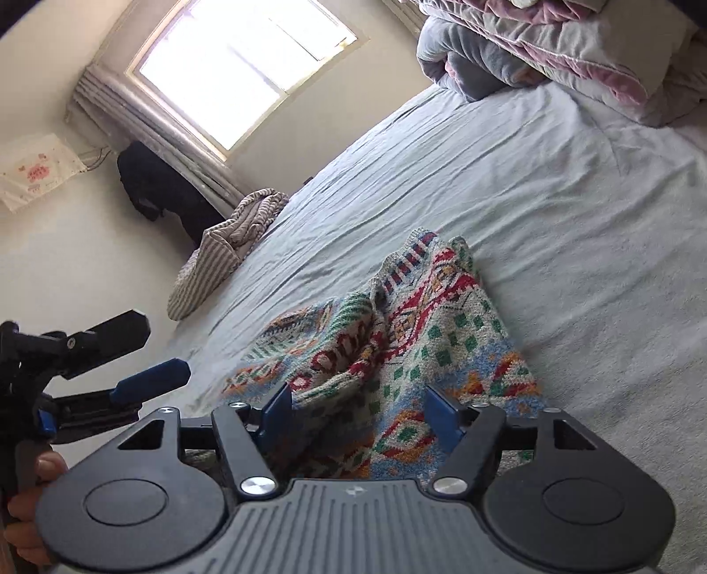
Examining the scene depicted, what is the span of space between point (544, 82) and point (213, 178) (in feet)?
7.351

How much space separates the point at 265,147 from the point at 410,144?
1.882 metres

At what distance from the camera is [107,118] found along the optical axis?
1.707 m

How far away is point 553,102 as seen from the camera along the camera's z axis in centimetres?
30.3

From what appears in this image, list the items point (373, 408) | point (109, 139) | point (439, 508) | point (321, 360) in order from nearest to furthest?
point (439, 508), point (373, 408), point (321, 360), point (109, 139)

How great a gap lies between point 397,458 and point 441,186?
34.6cm

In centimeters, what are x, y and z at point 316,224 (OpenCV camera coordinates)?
(-8.8, -18.6, 68.7)

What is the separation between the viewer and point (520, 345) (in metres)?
0.170

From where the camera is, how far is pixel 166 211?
2.160 m

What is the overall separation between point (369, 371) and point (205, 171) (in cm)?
236.8

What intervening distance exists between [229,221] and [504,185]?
3.566 ft

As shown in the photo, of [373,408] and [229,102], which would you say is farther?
[229,102]

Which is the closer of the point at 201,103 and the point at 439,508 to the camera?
the point at 439,508

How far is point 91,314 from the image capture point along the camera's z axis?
1.441 metres

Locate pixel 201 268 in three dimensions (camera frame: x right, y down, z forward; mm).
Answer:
(-552, -152, 1069)

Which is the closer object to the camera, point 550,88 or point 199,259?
point 550,88

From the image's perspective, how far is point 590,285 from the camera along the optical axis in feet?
0.507

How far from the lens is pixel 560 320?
0.158 meters

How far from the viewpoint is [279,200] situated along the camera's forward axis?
1.317 m

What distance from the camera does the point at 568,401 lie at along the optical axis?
128mm

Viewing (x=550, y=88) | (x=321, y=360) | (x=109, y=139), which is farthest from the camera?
(x=109, y=139)

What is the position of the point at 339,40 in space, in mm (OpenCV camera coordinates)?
(-125, -1869, 1688)

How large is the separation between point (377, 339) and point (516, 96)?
485 mm
